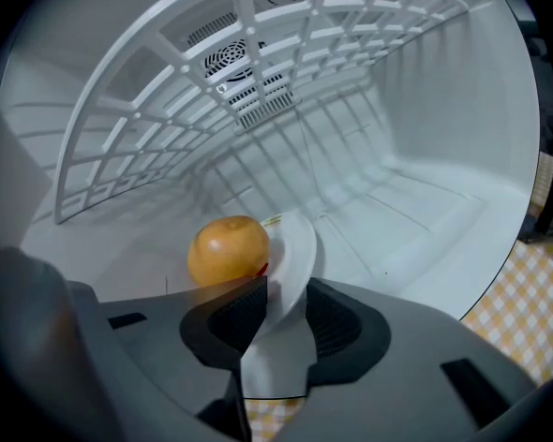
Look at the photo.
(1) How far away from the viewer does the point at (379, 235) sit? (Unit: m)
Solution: Roughly 0.115m from the viewpoint.
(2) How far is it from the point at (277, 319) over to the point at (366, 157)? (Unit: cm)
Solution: Just about 24.7cm.
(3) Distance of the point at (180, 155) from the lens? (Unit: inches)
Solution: 5.8in or so.
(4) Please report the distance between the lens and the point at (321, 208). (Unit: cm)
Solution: The camera is 20.4cm from the point at (321, 208).
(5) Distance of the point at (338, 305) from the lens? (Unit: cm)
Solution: I'd say 6.8cm.
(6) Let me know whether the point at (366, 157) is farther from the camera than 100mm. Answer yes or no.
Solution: yes
